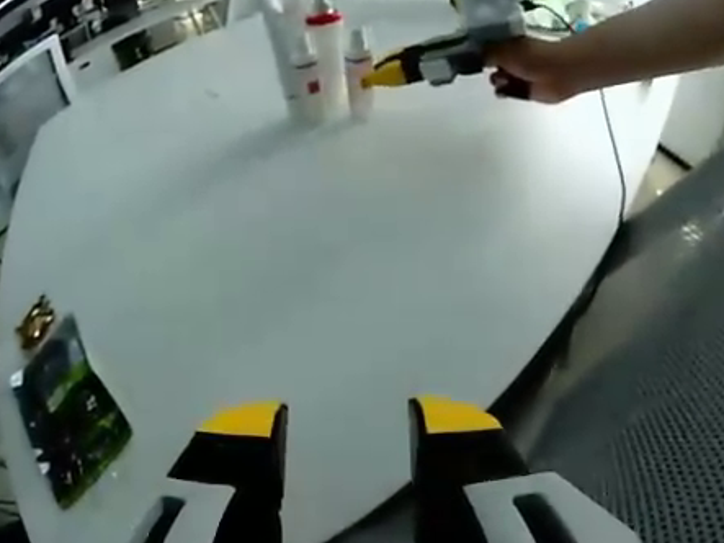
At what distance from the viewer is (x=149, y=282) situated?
26.7cm

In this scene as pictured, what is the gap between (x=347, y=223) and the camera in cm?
29.2

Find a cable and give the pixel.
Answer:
[621,179]

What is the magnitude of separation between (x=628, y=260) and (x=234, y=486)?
33.0 cm

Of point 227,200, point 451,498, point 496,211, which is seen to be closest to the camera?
point 451,498

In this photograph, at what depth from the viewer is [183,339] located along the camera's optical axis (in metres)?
0.23

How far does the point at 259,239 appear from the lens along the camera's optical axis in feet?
0.94

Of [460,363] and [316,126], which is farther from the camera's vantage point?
[316,126]

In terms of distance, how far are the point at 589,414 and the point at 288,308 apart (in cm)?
22.6

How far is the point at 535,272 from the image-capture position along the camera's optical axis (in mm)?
250

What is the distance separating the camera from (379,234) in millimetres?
282

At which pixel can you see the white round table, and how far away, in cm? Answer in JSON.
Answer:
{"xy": [314, 260], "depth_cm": 27.1}

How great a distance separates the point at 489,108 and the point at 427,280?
0.29 meters

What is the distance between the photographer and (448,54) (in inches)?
11.14

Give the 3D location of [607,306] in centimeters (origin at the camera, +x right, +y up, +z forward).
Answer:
(19.5, -3.2, 22.6)

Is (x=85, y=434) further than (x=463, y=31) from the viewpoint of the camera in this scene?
No

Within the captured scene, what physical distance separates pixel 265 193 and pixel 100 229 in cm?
20.8

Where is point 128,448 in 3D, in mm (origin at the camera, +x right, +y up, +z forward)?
(-164, -131, 182)

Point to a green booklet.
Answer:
[72, 408]

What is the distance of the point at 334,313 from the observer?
243 mm

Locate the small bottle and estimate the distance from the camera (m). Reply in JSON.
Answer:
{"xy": [358, 72], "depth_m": 0.331}
